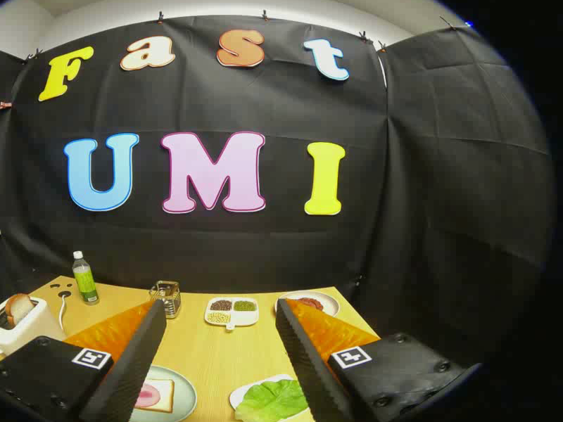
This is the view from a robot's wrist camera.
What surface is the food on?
A light wooden table

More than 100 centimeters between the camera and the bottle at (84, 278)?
no

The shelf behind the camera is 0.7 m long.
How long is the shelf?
The shelf is 0.7 m long.

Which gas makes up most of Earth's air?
Nitrogen

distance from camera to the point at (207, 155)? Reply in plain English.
The distance between the lens and the point at (207, 155) is 74.9 centimeters.

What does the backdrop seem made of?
Black cloth

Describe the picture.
A gripper with orange fingers faces a wooden table with food, dishes, a toaster and a bottle, in front of a black backdrop with colourful letters spelling "Fast UMI".

